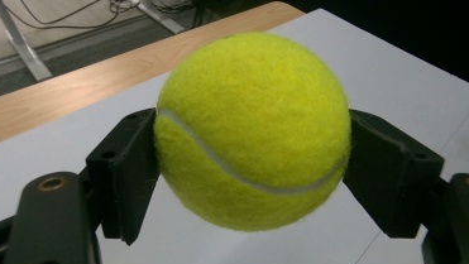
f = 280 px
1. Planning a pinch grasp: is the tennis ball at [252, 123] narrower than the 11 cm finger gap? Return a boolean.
True
